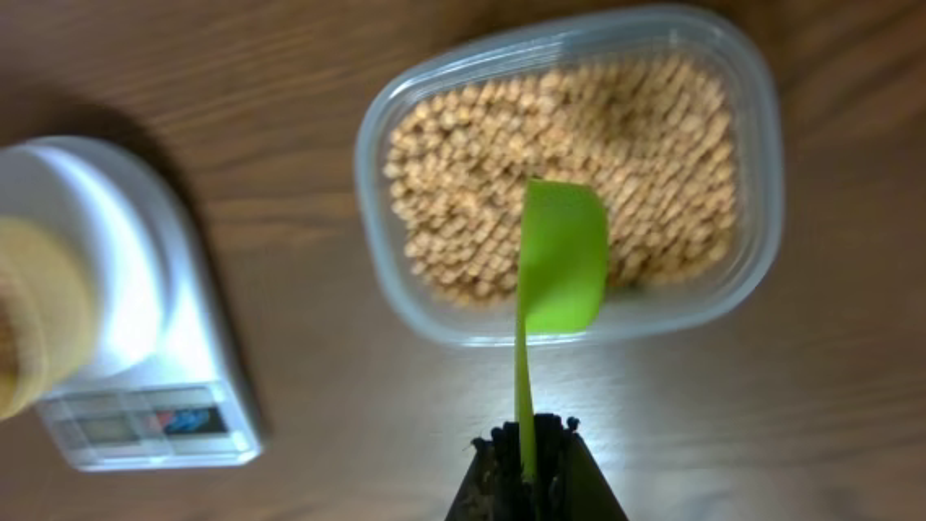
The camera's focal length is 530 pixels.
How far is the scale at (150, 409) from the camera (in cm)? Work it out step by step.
True size ≈ 22.1 cm
Opposite edges: (95, 140), (157, 468)
Size in pixels = √((157 − 95)² + (468 − 140)²) = 334 px
Distance = focal length × true size / size in pixels = 530 × 22.1 / 334 = 35.1 cm
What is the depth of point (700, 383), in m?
0.284
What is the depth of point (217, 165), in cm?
31.4
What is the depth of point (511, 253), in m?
0.233
